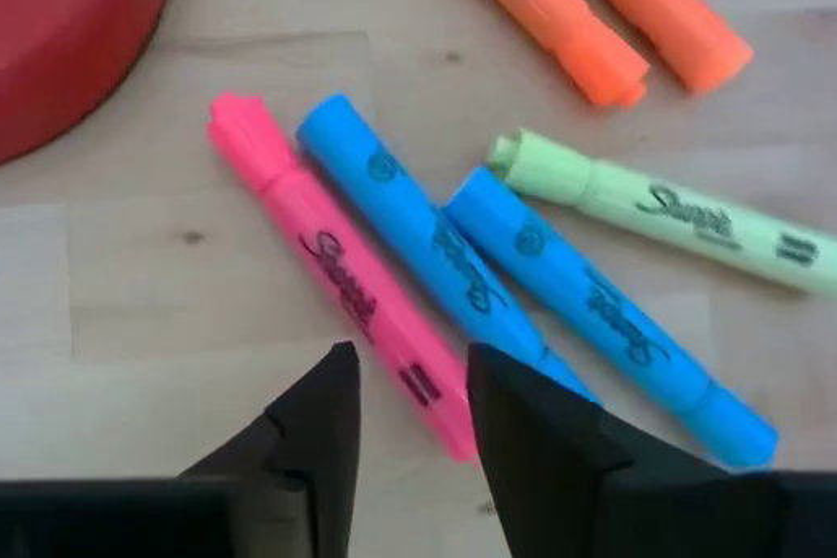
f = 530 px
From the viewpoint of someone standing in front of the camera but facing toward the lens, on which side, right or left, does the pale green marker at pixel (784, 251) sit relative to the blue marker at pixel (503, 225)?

Left

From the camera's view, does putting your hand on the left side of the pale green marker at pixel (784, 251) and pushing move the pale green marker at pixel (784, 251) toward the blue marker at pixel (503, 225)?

No

